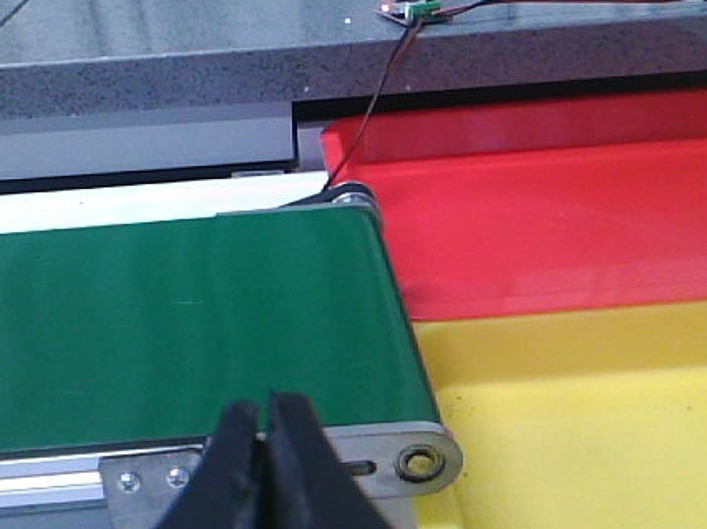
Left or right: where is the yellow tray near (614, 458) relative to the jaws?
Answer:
right
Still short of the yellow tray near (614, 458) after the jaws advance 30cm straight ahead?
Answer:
No
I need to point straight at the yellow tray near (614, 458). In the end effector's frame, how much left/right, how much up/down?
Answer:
13.7cm to the right, 12.6cm down
